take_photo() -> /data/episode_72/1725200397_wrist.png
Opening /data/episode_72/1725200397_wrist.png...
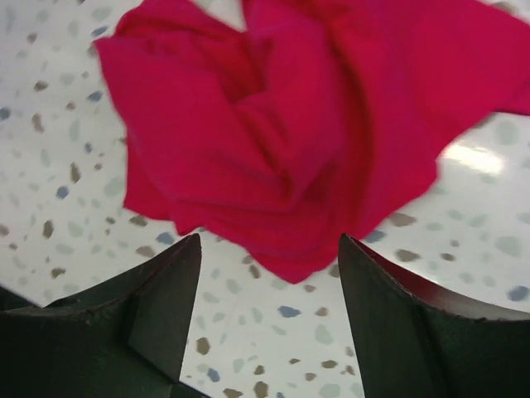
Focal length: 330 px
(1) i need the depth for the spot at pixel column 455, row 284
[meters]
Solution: About 0.264 metres
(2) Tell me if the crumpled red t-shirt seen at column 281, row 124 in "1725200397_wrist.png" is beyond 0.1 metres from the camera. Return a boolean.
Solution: True
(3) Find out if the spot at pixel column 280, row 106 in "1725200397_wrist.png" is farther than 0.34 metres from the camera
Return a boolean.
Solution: False
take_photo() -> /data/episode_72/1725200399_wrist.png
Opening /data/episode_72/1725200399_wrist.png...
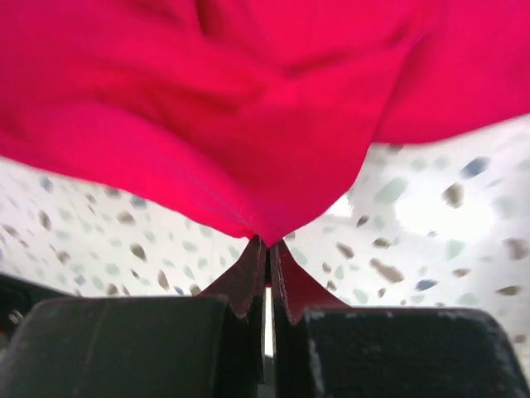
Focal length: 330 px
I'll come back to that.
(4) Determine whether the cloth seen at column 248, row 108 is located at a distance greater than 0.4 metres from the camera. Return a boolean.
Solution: False
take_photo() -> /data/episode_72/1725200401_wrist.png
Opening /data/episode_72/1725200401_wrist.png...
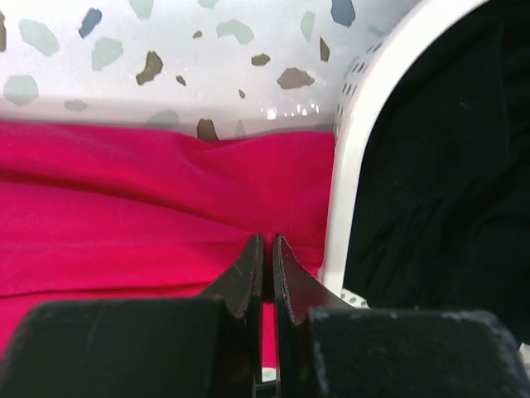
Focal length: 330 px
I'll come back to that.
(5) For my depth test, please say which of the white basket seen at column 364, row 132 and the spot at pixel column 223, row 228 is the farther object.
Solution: The spot at pixel column 223, row 228
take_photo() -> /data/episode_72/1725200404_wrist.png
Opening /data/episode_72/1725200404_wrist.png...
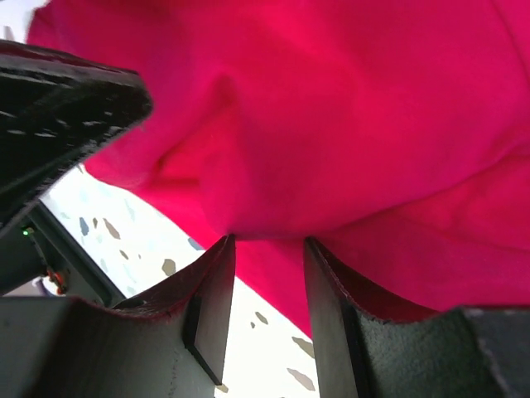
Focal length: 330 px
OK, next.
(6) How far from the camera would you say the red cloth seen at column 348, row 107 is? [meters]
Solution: About 0.107 metres
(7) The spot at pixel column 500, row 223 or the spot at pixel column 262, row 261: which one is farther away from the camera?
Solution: The spot at pixel column 262, row 261
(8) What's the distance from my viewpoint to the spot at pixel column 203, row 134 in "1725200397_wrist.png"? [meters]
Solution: About 0.200 metres
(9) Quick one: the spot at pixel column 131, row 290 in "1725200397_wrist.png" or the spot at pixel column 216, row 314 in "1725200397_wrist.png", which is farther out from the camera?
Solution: The spot at pixel column 216, row 314 in "1725200397_wrist.png"
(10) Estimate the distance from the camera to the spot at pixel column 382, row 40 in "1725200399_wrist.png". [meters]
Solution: About 0.228 metres
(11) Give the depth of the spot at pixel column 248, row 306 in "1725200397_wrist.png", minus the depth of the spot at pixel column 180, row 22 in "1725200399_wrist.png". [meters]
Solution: 0.058 metres
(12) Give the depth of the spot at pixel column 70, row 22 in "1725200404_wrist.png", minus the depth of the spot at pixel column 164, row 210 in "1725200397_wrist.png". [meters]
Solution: -0.173 metres
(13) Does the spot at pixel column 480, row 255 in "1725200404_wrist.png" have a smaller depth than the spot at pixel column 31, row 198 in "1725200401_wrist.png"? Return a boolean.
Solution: True
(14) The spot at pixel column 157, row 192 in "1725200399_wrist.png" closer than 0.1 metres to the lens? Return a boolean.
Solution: False
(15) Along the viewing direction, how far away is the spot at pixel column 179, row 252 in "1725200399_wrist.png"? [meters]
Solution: About 0.336 metres
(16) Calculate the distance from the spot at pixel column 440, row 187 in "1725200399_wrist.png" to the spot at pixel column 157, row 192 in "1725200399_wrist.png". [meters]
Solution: About 0.235 metres
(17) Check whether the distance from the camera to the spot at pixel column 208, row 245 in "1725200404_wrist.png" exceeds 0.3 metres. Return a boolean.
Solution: False
